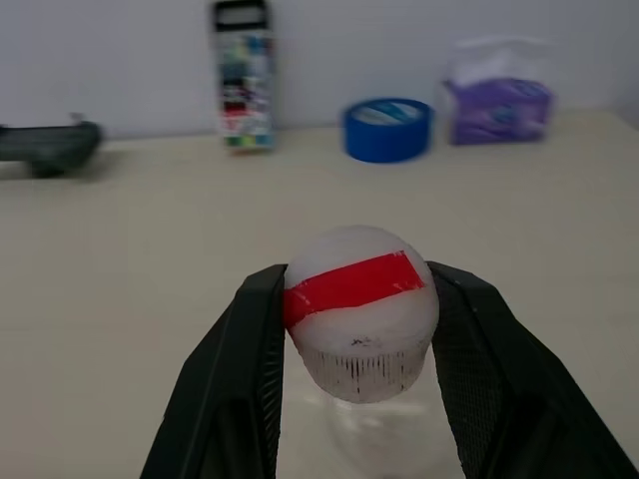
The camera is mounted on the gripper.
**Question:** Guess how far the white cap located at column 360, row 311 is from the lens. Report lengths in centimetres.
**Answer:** About 7.5 cm

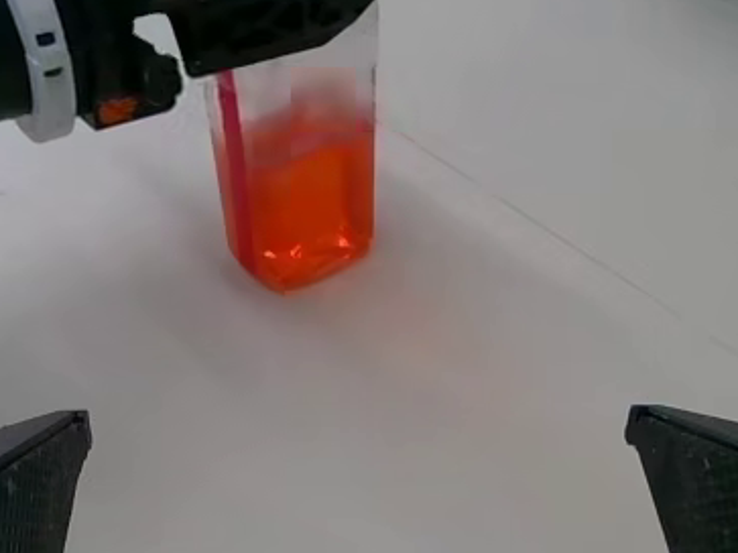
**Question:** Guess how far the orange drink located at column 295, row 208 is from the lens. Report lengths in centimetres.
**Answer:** About 30.6 cm

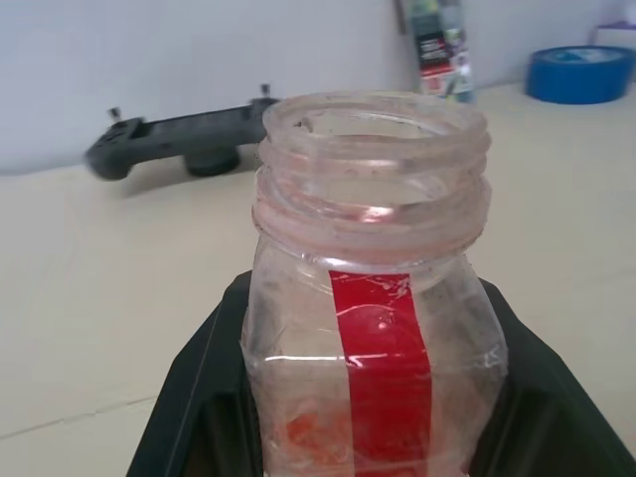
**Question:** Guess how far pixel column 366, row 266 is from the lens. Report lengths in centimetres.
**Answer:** About 6.5 cm

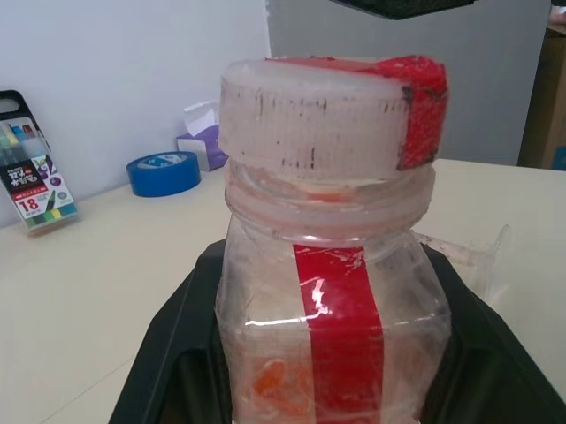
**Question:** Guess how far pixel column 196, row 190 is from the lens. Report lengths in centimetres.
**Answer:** About 57.4 cm

